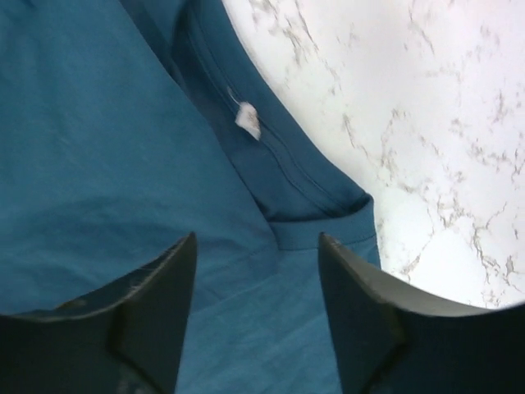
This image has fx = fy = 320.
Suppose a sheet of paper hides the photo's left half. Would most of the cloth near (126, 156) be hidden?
Yes

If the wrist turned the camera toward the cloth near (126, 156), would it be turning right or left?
Left

